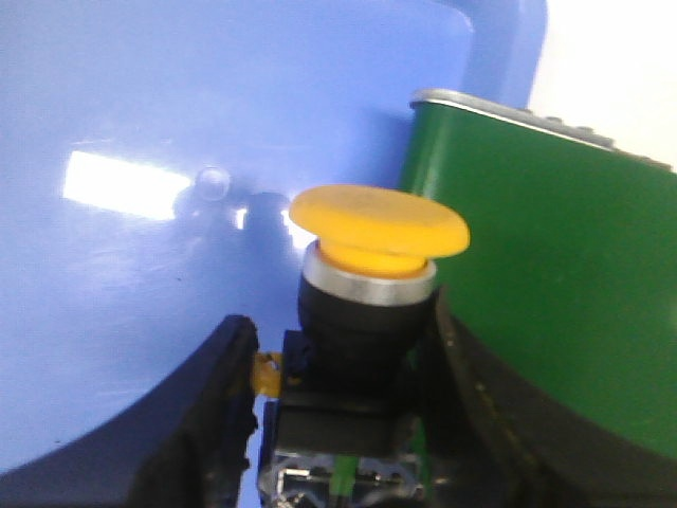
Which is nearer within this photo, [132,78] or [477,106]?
[477,106]

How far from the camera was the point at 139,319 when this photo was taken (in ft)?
0.749

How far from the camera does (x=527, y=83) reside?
225mm

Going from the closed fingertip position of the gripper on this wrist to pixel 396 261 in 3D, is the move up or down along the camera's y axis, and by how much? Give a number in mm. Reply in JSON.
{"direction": "up", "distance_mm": 27}

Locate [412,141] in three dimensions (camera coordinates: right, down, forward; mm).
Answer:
(26, -33, 189)

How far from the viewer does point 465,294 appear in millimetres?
181

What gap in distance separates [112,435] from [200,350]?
0.028 meters

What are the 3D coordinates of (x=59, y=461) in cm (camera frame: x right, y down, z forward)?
(-3.2, 2.6, 6.1)

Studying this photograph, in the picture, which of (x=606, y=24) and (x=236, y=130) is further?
(x=606, y=24)

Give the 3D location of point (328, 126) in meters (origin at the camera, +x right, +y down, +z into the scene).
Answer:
(-0.005, -0.048, 0.236)

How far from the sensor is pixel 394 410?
4.31 inches

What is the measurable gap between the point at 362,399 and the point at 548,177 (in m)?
0.114

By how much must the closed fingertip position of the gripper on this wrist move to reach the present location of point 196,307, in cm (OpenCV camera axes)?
(-6.3, 0.0, 11.6)

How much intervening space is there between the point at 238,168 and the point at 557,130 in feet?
0.426

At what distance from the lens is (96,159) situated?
21.9 cm

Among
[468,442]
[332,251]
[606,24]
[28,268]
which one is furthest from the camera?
[606,24]

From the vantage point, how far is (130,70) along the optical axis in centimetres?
21.9

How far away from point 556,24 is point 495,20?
0.137ft

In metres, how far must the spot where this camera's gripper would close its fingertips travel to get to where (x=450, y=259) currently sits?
0.078

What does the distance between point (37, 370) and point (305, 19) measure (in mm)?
190

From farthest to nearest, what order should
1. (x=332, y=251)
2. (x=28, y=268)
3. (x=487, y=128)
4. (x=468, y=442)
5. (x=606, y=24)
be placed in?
(x=606, y=24) → (x=28, y=268) → (x=487, y=128) → (x=332, y=251) → (x=468, y=442)

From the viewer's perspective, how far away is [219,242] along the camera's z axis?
0.231 m

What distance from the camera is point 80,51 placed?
0.215m

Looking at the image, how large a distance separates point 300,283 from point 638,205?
14.1 cm

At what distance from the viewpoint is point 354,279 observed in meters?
0.103

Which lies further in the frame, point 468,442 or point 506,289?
point 506,289

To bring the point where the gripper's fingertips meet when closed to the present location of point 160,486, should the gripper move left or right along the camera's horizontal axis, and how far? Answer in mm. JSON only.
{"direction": "left", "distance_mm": 18}
